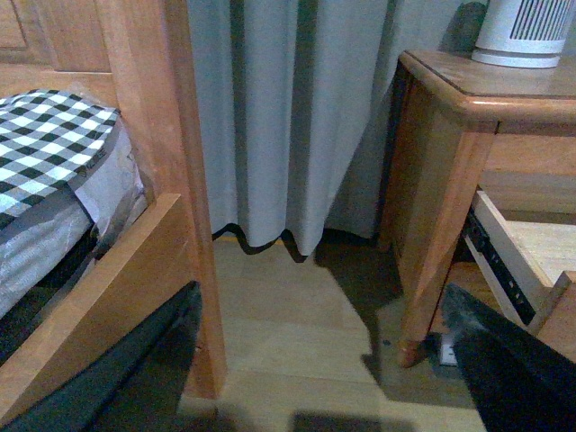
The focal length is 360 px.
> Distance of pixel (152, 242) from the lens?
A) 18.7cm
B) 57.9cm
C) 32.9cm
C
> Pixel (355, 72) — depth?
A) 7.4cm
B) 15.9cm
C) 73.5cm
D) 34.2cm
C
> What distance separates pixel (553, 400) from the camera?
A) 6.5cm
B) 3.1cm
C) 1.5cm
A
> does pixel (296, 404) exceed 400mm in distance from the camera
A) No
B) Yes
B
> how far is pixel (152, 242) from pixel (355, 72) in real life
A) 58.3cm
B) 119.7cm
A
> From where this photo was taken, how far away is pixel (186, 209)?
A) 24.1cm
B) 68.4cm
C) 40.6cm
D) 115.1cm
C
